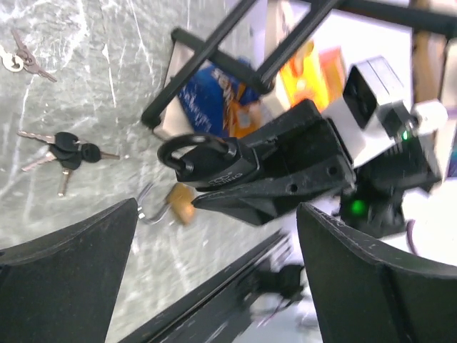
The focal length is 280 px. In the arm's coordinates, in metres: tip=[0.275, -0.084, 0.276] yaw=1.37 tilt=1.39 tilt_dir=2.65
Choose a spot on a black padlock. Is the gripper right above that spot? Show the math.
Black padlock: at (219, 163)
Spot straight below the gripper: (5, 235)
Gap right in the image ≈ 0.024 m
Gap up in the image ≈ 0.037 m
Image right, in the arm's axes = (cos(yaw), sin(yaw)) = (cos(1.37), sin(1.37)) = (0.199, 0.980)
Image up, in the arm's axes = (-sin(yaw), cos(yaw)) = (-0.980, 0.199)
Move = gap right × image right + gap up × image up = 0.024 × (0.199, 0.980) + 0.037 × (-0.980, 0.199) = (-0.031, 0.031) m
New position = tip + move = (0.275, -0.084) + (-0.031, 0.031) = (0.244, -0.053) m
Length of the move = √((-0.031)² + 0.031²) = 0.044 m
Lined up (within 0.02 m)? 0.044 ≥ 0.02, so no
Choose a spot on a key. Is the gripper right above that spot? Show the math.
Key: at (91, 153)
Spot straight below the gripper: (5, 235)
Gap right in the image ≈ 0.068 m
Gap up in the image ≈ 0.117 m
Image right, in the arm's axes = (cos(yaw), sin(yaw)) = (cos(1.37), sin(1.37)) = (0.199, 0.980)
Image up, in the arm's axes = (-sin(yaw), cos(yaw)) = (-0.980, 0.199)
Move = gap right × image right + gap up × image up = 0.068 × (0.199, 0.980) + 0.117 × (-0.980, 0.199) = (-0.101, 0.090) m
New position = tip + move = (0.275, -0.084) + (-0.101, 0.090) = (0.174, 0.006) m
Length of the move = √((-0.101)² + 0.090²) = 0.135 m
Lined up (within 0.02 m)? 0.135 ≥ 0.02, so no
